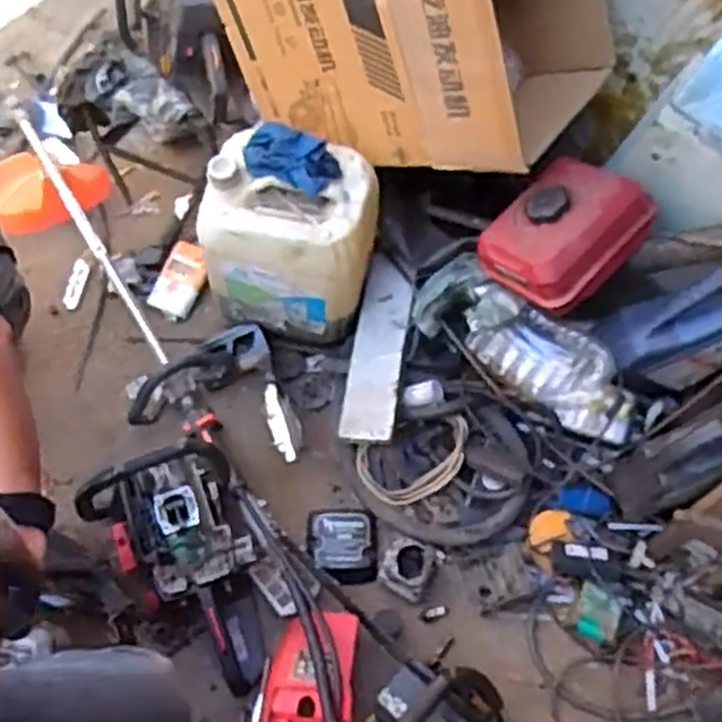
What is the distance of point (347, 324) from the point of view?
5.052 feet

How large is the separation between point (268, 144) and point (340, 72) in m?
0.159

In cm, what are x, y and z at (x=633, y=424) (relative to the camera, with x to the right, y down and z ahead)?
(45.4, 9.9, 147.1)

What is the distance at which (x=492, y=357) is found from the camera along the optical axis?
4.850 ft

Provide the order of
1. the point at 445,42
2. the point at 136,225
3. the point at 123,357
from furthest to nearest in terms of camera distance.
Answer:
the point at 136,225
the point at 123,357
the point at 445,42

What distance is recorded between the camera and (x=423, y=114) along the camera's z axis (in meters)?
1.253

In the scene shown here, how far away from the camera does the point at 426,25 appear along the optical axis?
45.33 inches

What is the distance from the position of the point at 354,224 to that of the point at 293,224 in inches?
3.84

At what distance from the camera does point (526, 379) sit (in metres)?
1.469

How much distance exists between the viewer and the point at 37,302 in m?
1.914

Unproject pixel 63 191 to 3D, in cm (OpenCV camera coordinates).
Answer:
(-74.8, -43.1, 202.4)

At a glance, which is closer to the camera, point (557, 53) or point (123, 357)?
point (557, 53)

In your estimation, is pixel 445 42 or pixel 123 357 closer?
pixel 445 42

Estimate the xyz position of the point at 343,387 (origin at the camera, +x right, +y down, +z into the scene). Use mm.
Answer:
(-39, 40, 1545)

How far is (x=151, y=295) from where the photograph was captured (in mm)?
1829

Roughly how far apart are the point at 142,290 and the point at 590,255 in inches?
40.15

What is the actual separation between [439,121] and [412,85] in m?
0.067

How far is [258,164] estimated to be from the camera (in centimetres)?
133.5

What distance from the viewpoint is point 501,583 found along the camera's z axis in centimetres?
139.5

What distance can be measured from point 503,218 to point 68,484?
3.204 feet

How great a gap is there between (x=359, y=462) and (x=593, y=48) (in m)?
0.799

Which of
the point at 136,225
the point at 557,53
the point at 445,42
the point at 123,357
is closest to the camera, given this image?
the point at 445,42
